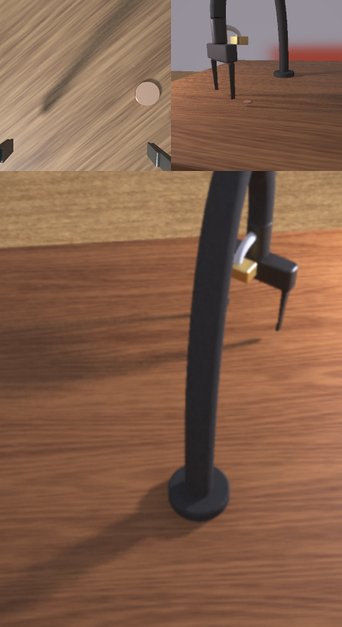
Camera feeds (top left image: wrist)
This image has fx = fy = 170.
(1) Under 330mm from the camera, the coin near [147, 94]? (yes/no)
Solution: Yes.
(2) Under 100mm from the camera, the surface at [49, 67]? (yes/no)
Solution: No.
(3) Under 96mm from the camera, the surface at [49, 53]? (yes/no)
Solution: No.
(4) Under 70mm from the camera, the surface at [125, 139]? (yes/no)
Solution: No.
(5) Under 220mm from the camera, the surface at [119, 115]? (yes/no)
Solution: Yes.
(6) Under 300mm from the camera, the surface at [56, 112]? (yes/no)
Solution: Yes.
